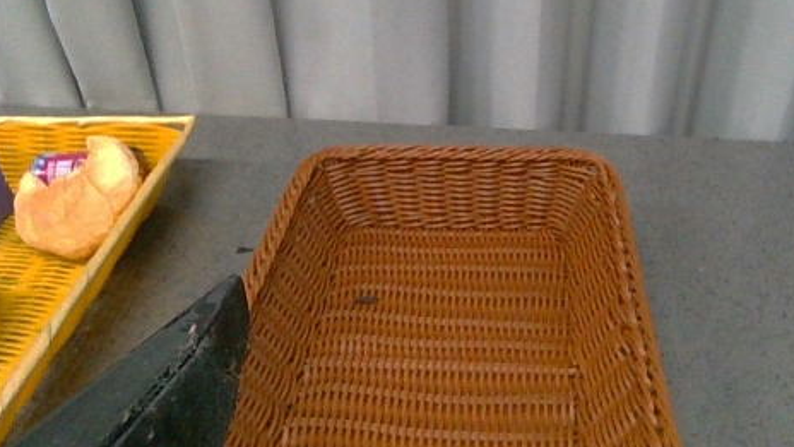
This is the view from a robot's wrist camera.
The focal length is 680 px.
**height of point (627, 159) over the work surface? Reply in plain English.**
It's 0 millimeters up.

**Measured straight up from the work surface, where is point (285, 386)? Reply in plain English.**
Its height is 20 millimeters.

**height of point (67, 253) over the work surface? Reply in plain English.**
Its height is 25 millimeters.

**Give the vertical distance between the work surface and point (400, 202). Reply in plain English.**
Its height is 32 millimeters.

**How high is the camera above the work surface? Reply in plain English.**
The camera is at 345 millimeters.

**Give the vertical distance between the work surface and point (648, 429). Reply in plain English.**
Its height is 59 millimeters.

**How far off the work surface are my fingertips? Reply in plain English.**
I'd estimate 276 millimeters.

